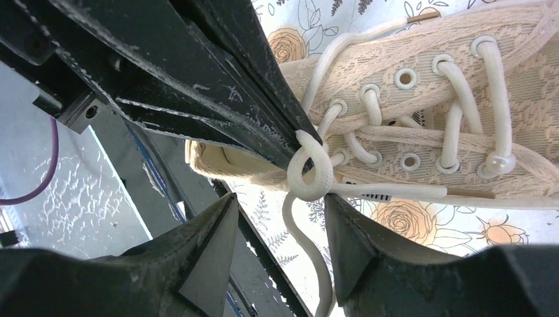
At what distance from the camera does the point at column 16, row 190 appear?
51.6 cm
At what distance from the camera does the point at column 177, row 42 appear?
7.4 cm
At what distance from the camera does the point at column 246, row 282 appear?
26.8 cm
